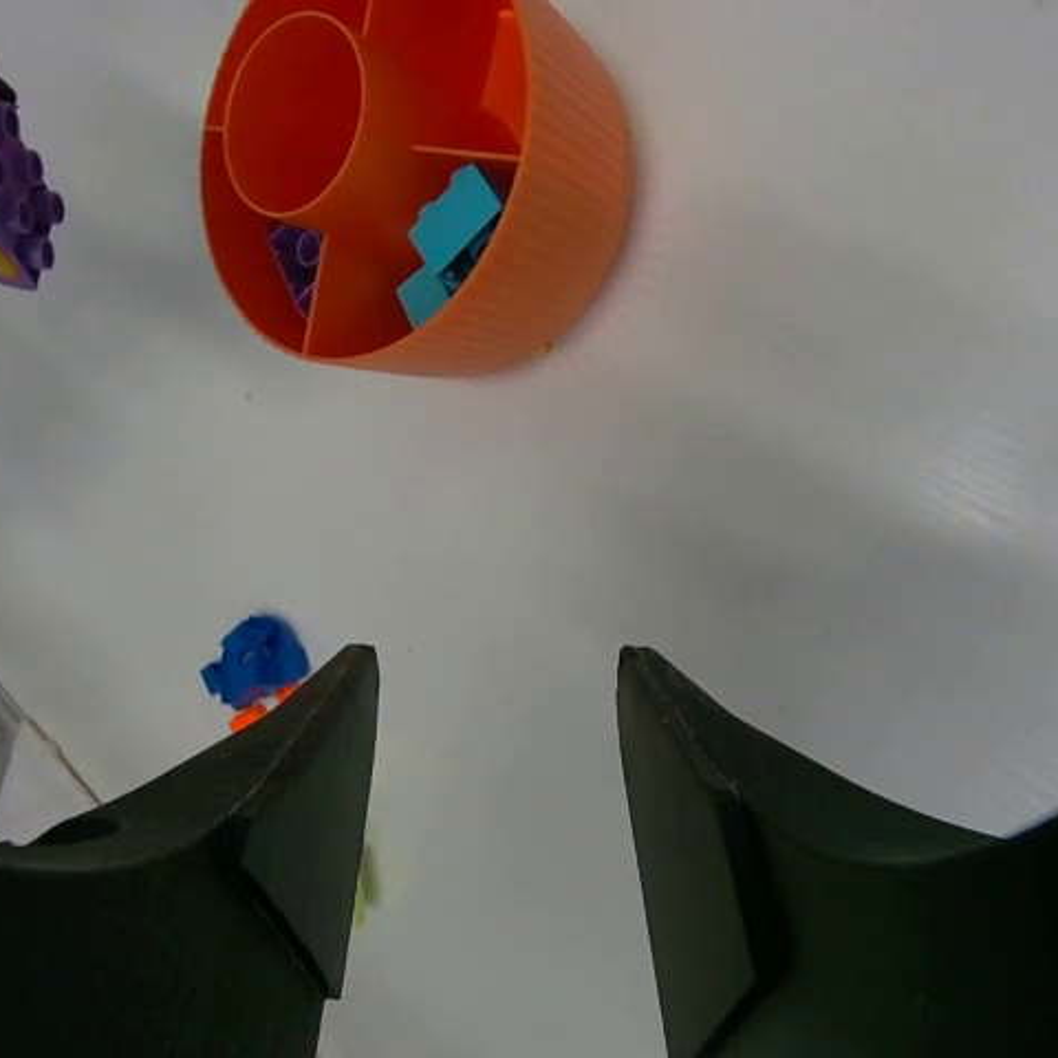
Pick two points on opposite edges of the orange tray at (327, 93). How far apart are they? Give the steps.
Real size ≈ 16.2 cm
Edges: (201, 187), (629, 187)
Size in pixels = 629 − 201 = 428 px
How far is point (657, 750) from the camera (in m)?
0.108
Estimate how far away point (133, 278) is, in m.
0.502
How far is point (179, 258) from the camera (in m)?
0.480
